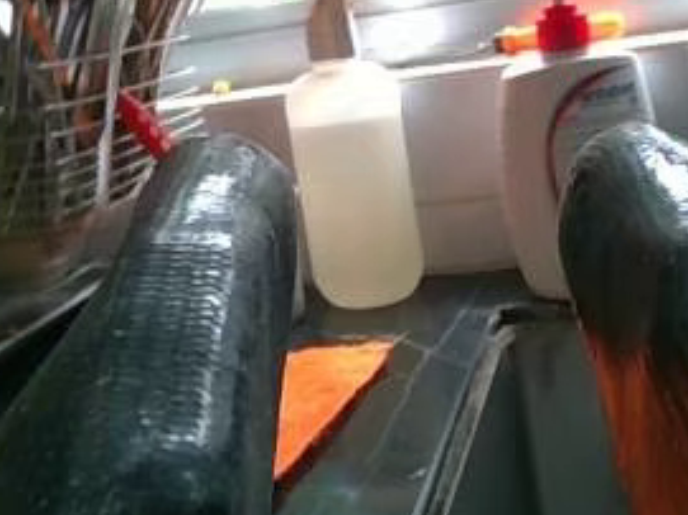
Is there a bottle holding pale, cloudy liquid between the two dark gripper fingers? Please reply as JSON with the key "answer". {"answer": "yes"}
which one closer to camera, point (648, 69) or the dish rack at (21, 52)? I'd say the dish rack at (21, 52).
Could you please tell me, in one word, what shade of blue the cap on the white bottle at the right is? Red
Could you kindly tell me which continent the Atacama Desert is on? The Atacama Desert is in South America.
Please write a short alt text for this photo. Gripper fingers near bottles on a dark counter
